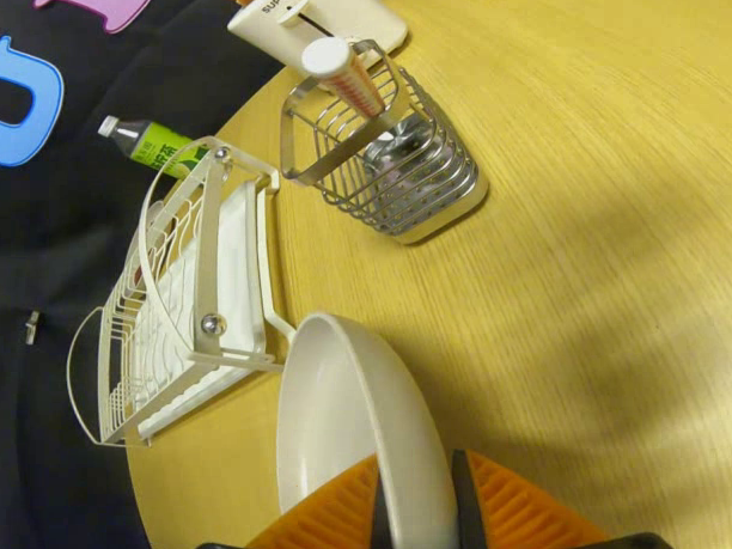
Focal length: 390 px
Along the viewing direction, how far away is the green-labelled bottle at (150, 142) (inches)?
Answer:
16.9
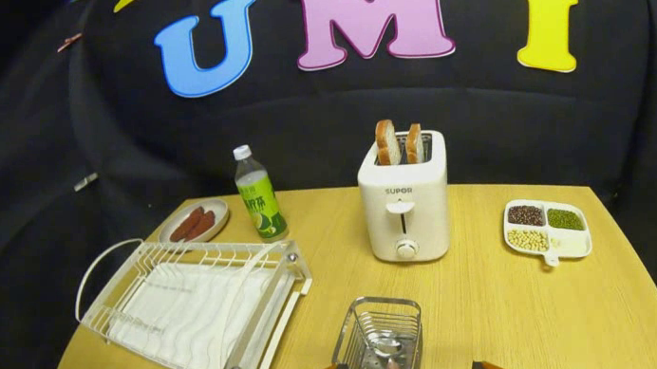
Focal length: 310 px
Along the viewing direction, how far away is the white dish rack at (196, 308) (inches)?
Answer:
17.9
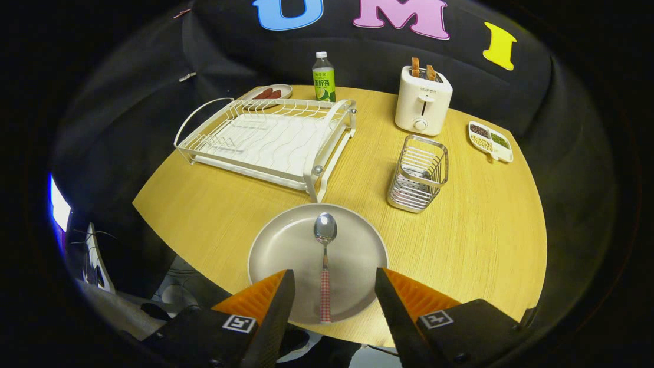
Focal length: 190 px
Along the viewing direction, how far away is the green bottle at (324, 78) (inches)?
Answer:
18.0
